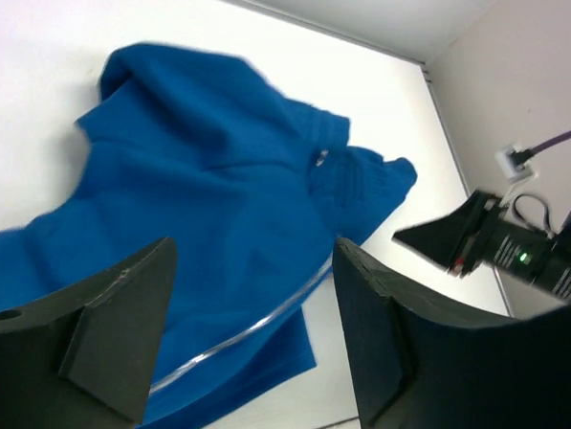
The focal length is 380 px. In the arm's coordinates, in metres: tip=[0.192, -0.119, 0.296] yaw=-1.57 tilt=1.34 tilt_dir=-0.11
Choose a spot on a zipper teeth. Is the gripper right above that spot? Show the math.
Zipper teeth: at (165, 380)
Where the gripper would land: (140, 328)
Offset right in the picture ≈ 0.018 m
Offset up in the picture ≈ -0.051 m
Picture right, in the arm's axes = (cos(yaw), sin(yaw)) = (cos(-1.57), sin(-1.57)) = (0.001, -1.000)
Picture up, in the arm's axes = (-sin(yaw), cos(yaw)) = (1.000, 0.001)
Move = offset right · picture right + offset up · picture up = 0.018 · (0.001, -1.000) + (-0.051) · (1.000, 0.001) = (-0.051, -0.018) m
Target = tip + move = (0.192, -0.119) + (-0.051, -0.018) = (0.141, -0.137) m
Distance to move = √((-0.051)² + (-0.018)²) = 0.054 m
Lined up (within 0.02 m)? 0.054 ≥ 0.02, so no
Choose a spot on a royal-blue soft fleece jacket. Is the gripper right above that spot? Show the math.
Royal-blue soft fleece jacket: at (206, 160)
Where the gripper would land: (140, 328)
Offset right in the picture ≈ 0.042 m
Offset up in the picture ≈ 0.187 m
Picture right, in the arm's axes = (cos(yaw), sin(yaw)) = (cos(-1.57), sin(-1.57)) = (0.001, -1.000)
Picture up, in the arm's axes = (-sin(yaw), cos(yaw)) = (1.000, 0.001)
Move = offset right · picture right + offset up · picture up = 0.042 · (0.001, -1.000) + 0.187 · (1.000, 0.001) = (0.187, -0.042) m
Target = tip + move = (0.192, -0.119) + (0.187, -0.042) = (0.379, -0.161) m
Distance to move = √(0.187² + (-0.042)²) = 0.192 m
Lined up (within 0.02 m)? 0.192 ≥ 0.02, so no
